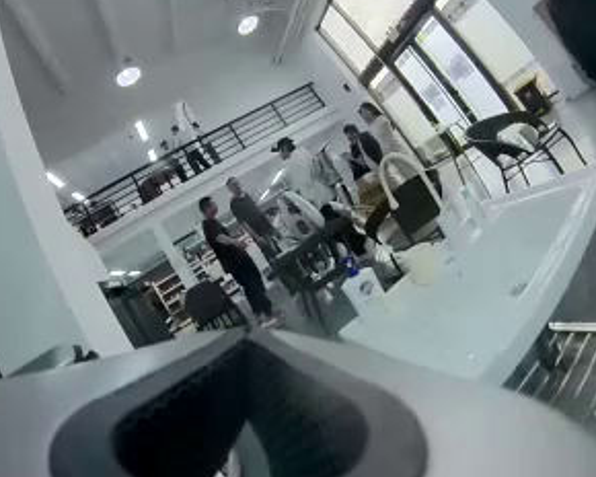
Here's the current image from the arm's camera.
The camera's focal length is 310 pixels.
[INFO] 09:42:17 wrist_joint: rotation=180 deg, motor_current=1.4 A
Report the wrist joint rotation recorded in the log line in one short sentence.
The wrist joint rotation was 180 degrees.

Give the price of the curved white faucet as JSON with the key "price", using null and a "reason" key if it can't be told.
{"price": null, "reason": "The price can't be told from the photo."}

What depth would a depth sensor at the camera report for the spot at (x=161, y=109) (m)?
6.42

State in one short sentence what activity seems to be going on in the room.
A group of people seems to be gathered around tables and chairs, standing and talking.

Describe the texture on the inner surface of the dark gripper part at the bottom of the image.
Small raised bumps or grid

